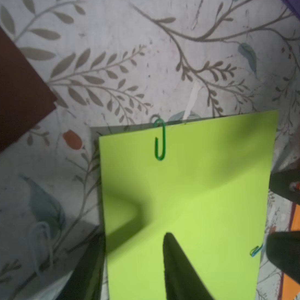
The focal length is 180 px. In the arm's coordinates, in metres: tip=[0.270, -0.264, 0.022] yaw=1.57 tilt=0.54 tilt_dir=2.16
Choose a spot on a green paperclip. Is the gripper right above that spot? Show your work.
Green paperclip: pixel (159, 139)
Going straight down, the gripper lands at: (126, 233)
Error right in the picture ≈ 0.021 m
Error up in the picture ≈ 0.048 m
Picture right, in the arm's axes = (cos(yaw), sin(yaw)) = (cos(1.57), sin(1.57)) = (0.001, 1.000)
Picture up, in the arm's axes = (-sin(yaw), cos(yaw)) = (-1.000, 0.001)
Move = error right × picture right + error up × picture up = 0.021 × (0.001, 1.000) + 0.048 × (-1.000, 0.001) = (-0.048, 0.021) m
Target = tip + move = (0.270, -0.264) + (-0.048, 0.021) = (0.222, -0.243) m
Distance to move = √((-0.048)² + 0.021²) = 0.052 m
Lined up (within 0.02 m)? 0.052 ≥ 0.02, so no
